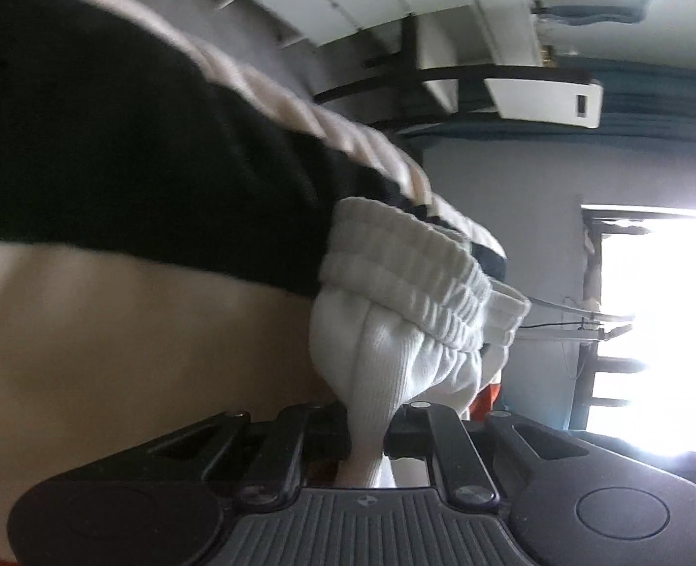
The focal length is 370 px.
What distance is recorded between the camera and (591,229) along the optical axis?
4.662 ft

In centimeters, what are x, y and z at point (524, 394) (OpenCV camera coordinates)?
(82.9, 52.9, 149.6)

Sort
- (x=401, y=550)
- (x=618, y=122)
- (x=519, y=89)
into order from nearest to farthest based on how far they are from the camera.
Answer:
(x=401, y=550)
(x=519, y=89)
(x=618, y=122)

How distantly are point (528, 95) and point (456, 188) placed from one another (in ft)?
2.531

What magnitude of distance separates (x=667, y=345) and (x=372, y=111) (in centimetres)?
181.9

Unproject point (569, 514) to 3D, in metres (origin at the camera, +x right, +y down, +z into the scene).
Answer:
(0.037, 0.040, 0.043)

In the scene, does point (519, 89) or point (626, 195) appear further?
point (626, 195)

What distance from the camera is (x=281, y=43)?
3.188ft

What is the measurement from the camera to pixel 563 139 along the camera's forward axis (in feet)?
4.644

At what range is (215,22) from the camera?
0.753m

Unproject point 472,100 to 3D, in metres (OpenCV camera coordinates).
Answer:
(0.507, -0.760, 1.293)

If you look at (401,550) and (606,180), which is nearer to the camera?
(401,550)

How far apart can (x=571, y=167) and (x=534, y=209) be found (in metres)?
0.293

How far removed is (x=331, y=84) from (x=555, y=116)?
817mm

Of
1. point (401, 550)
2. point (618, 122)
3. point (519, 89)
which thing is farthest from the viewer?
point (618, 122)

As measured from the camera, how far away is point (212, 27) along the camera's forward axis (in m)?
0.749

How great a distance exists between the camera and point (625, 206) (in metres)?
1.286

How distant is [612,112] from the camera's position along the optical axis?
1.158m

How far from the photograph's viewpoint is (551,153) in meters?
1.450

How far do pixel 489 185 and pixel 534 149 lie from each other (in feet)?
0.981

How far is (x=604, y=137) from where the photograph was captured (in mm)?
1302

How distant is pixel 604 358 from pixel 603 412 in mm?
275

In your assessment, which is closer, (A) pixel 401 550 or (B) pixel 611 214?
(A) pixel 401 550
